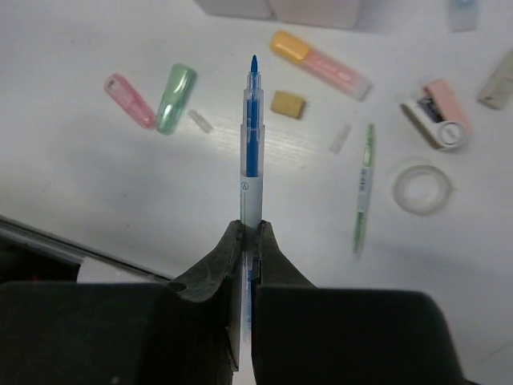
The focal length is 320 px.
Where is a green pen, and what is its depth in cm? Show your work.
Pixel: (365, 178)
Opposite edges: (357, 257), (371, 124)
Span in pixels = sqrt((371 - 357)**2 + (257 - 124)**2) = 134 px
True span ~ 14.2 cm
Depth = focal length * true span / span in pixels = 320 * 14.2 / 134 = 33.9 cm
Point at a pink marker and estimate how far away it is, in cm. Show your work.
Pixel: (118, 87)
Opposite edges: (108, 78), (154, 124)
Span in pixels = sqrt((154 - 108)**2 + (124 - 78)**2) = 65 px
True span ~ 8.3 cm
Depth = focal length * true span / span in pixels = 320 * 8.3 / 65 = 40.9 cm
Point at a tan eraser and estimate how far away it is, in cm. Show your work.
Pixel: (287, 103)
Opposite edges: (272, 99), (302, 108)
Span in pixels = sqrt((302 - 272)**2 + (108 - 99)**2) = 31 px
True span ~ 3.5 cm
Depth = focal length * true span / span in pixels = 320 * 3.5 / 31 = 36.1 cm
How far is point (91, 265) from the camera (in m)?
0.413
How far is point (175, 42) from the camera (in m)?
0.382
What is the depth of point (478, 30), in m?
0.304
